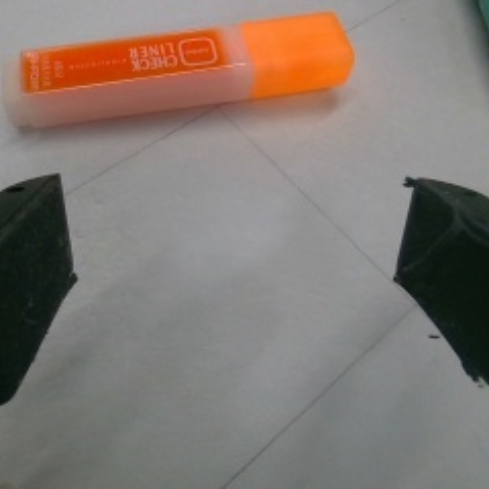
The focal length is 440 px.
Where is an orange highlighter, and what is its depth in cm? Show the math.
Position in the image: (276, 56)
Edges: (5, 92), (350, 48)
Size in the image = √((350 - 5)² + (92 - 48)²) = 348 px
True size ≈ 11.3 cm
Depth = focal length × true size / size in the image = 440 × 11.3 / 348 = 14.3 cm
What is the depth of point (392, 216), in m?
0.142
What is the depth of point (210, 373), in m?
0.117
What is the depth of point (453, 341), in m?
0.085
